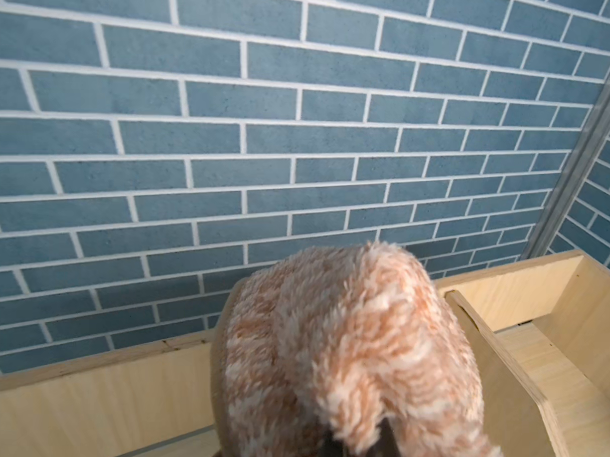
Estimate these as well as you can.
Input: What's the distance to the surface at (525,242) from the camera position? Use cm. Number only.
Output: 72
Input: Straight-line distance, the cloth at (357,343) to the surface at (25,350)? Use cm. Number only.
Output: 57
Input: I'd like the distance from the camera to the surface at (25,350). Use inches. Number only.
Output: 20
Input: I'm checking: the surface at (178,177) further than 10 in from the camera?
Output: Yes.
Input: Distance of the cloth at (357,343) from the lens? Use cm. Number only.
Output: 8
